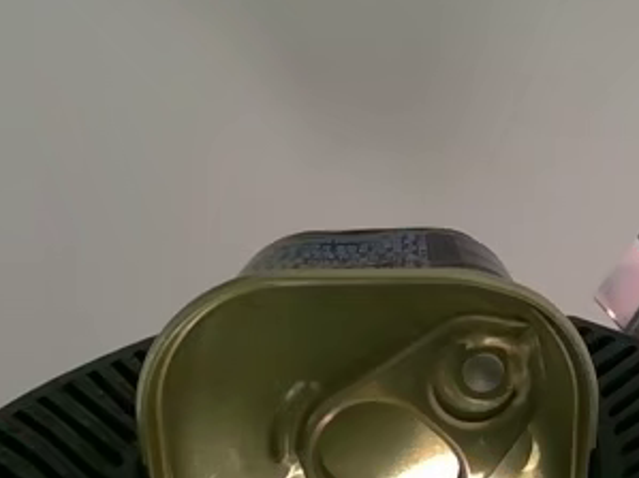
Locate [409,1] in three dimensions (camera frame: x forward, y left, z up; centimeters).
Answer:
(28.4, -3.0, 7.8)

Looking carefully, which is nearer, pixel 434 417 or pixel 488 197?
pixel 434 417

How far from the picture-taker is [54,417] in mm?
109

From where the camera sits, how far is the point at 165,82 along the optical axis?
0.26 metres

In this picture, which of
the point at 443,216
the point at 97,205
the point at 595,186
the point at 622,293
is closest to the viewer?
the point at 97,205

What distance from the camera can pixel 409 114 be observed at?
0.983ft

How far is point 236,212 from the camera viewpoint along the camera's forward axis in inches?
11.04

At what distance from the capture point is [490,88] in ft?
1.03

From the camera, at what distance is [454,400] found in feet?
0.33

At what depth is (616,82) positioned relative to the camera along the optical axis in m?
0.34

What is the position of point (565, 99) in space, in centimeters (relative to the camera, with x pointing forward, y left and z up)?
(33.3, -9.9, 5.7)

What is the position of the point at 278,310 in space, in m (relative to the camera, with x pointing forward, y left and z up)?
(0.101, 0.005, -0.009)

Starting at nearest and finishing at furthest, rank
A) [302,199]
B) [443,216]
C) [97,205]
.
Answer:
[97,205] < [302,199] < [443,216]

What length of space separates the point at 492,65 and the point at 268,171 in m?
0.10

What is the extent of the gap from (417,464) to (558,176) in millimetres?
268

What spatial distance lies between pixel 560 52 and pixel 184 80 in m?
0.15

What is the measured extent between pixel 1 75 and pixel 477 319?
17.6 cm

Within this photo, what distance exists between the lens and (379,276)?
0.327 feet

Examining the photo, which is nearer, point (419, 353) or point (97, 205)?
point (419, 353)

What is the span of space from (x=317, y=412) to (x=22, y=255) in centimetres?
17.4

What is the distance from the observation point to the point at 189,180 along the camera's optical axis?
0.27 meters

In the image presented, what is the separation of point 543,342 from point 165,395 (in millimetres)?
46
